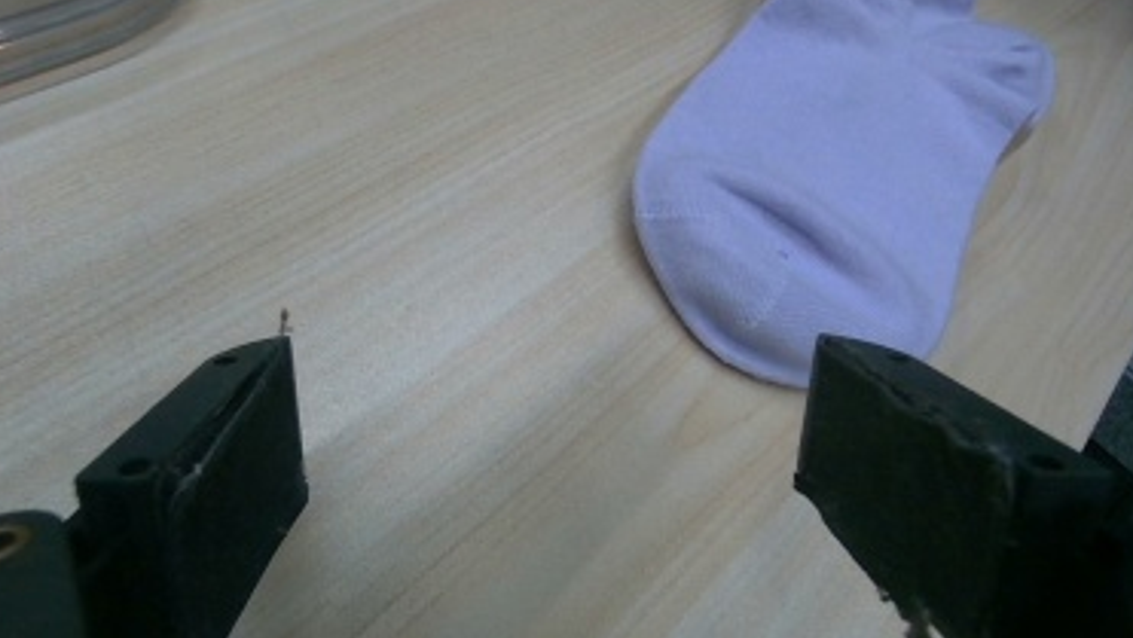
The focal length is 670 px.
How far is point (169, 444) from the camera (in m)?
0.065
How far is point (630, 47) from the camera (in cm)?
19.1
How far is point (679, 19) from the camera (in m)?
0.204
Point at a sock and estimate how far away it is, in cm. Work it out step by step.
Location: (826, 145)
Endpoints: (687, 86), (972, 219)
Size in pixels = √((972 - 687)² + (219 - 86)²) = 315 px
True size ≈ 8.6 cm
Distance = focal length · true size / size in pixels = 670 · 8.6 / 315 = 18.3 cm
